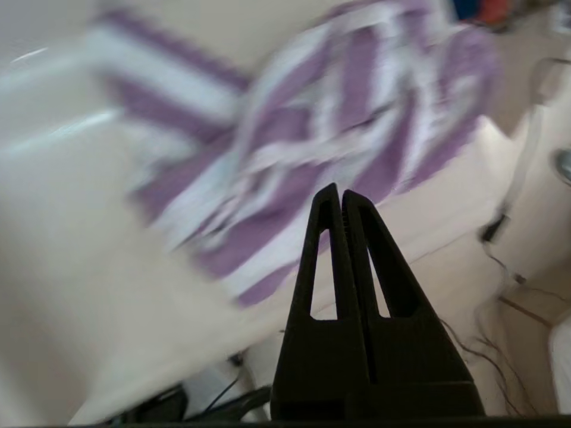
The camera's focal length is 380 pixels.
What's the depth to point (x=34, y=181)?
10.9 in
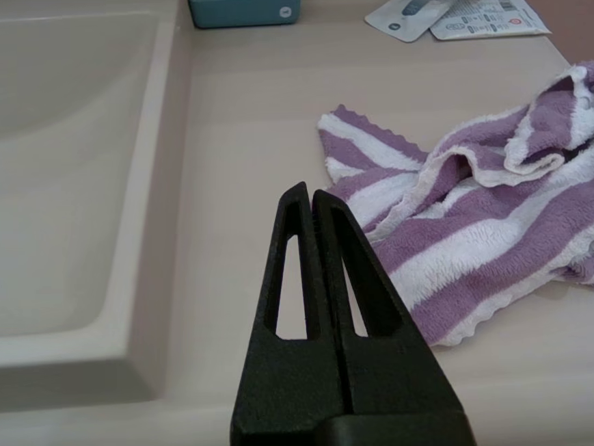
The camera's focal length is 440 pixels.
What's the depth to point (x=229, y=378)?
9.9 in
